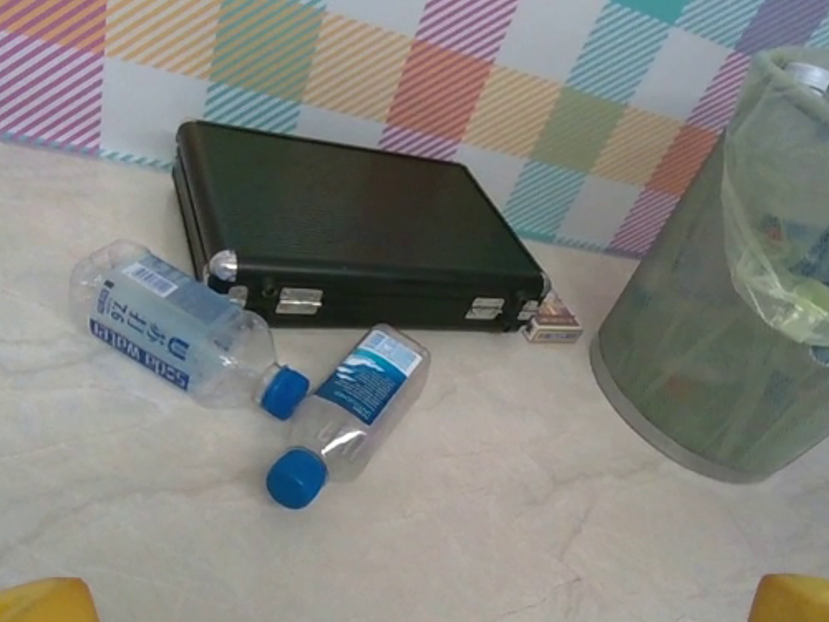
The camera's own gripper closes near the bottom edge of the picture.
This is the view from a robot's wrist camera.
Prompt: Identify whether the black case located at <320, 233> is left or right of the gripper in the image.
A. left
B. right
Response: A

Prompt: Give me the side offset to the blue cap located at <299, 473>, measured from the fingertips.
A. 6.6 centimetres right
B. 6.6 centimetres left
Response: B

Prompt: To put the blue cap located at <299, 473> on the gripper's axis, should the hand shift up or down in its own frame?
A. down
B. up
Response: A

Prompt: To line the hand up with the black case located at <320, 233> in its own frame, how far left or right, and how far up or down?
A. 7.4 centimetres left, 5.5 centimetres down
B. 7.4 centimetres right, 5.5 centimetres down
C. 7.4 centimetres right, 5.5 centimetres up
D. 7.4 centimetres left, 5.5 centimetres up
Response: A

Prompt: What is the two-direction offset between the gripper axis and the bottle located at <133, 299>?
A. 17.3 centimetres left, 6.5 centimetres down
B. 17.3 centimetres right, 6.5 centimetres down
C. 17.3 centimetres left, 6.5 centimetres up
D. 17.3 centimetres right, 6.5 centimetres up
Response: A

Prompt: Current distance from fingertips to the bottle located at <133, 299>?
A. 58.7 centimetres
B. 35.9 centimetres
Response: B

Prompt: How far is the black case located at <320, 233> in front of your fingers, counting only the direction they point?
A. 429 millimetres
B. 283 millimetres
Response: A

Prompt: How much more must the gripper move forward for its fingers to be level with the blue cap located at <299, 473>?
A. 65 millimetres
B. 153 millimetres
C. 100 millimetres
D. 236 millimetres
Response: D

